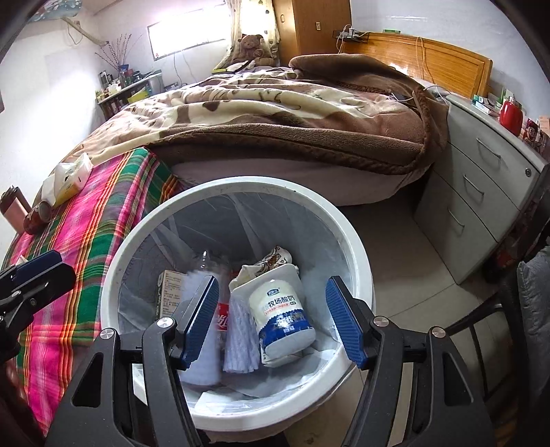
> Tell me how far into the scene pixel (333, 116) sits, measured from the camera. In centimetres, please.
Around 50.2 centimetres.
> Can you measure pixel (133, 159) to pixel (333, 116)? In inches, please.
The distance is about 19.8 inches.
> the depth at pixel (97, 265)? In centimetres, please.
Roughly 17.6 centimetres from the viewpoint.
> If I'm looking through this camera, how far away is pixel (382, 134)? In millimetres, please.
Its depth is about 482 millimetres.
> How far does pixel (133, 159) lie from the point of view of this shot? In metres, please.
The depth is 0.344 metres.
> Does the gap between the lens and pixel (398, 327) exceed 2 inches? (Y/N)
Y
